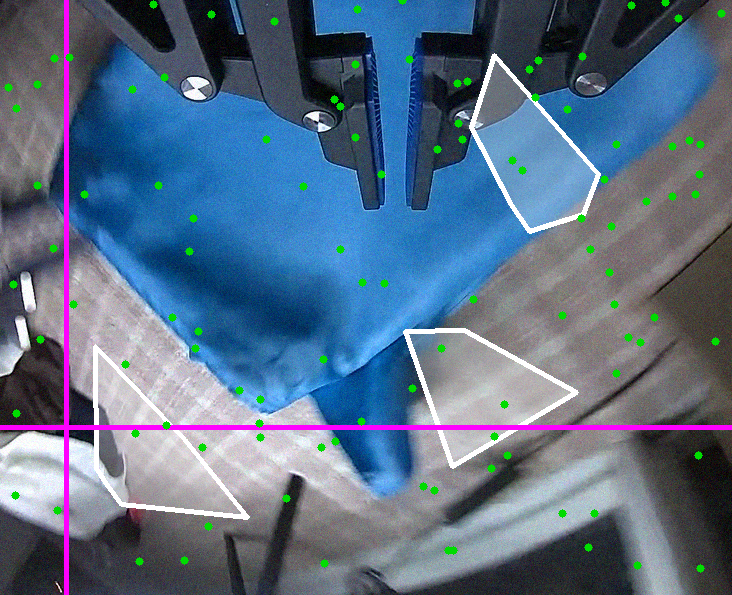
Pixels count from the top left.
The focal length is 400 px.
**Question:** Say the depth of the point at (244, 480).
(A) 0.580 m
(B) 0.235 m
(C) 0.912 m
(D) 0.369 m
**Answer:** D

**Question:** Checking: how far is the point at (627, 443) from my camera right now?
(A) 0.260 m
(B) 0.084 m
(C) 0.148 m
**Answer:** A

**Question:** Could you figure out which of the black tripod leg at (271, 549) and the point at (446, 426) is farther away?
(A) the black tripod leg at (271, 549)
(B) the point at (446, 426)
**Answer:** A

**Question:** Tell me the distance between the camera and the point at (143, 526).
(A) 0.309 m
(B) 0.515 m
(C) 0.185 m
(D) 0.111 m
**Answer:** B

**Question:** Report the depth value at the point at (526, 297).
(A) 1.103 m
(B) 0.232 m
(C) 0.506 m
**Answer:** B

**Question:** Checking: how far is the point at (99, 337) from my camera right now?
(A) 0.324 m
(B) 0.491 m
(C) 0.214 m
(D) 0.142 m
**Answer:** A

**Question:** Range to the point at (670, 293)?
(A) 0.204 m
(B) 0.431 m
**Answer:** A

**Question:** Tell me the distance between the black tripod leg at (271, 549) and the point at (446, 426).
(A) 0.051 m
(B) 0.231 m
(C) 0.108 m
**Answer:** B

